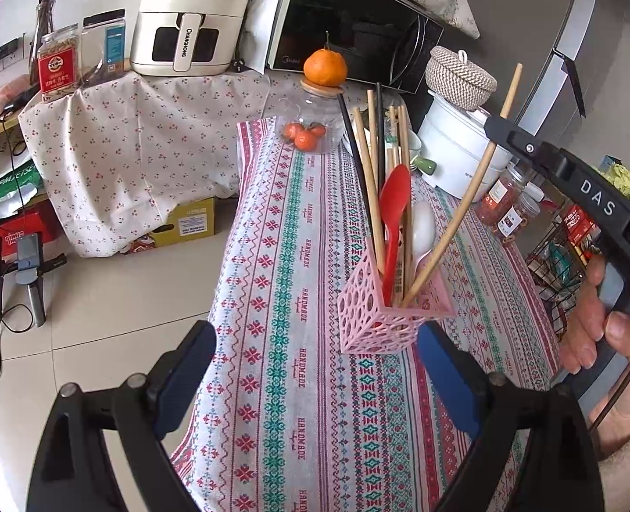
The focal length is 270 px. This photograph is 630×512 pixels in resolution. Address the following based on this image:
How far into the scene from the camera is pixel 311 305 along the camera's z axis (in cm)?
29.0

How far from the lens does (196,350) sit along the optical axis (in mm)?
89

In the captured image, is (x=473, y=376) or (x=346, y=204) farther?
(x=346, y=204)

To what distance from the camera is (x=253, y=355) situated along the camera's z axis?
0.237 m

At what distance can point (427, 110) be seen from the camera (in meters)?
0.703

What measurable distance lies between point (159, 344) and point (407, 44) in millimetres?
920

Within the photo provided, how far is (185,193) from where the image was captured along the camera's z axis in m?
0.542

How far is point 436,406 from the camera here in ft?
0.798

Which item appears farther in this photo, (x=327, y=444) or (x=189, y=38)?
(x=189, y=38)

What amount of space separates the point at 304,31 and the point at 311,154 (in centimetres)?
26.3

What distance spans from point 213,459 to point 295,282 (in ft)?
0.673

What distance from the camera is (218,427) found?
0.182 metres

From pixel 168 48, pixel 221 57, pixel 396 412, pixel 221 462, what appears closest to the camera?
pixel 221 462

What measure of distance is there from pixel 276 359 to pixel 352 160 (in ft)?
1.339

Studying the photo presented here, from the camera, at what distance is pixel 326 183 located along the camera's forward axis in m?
0.432

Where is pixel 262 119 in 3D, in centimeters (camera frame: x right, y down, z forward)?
(-12.0, -30.8, 54.6)

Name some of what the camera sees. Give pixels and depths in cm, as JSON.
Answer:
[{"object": "patterned tablecloth", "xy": [283, 326], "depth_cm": 26.5}, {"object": "pink utensil basket", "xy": [371, 321], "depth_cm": 20.6}]

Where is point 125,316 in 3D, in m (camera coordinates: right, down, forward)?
(-0.429, 0.140, 0.491)
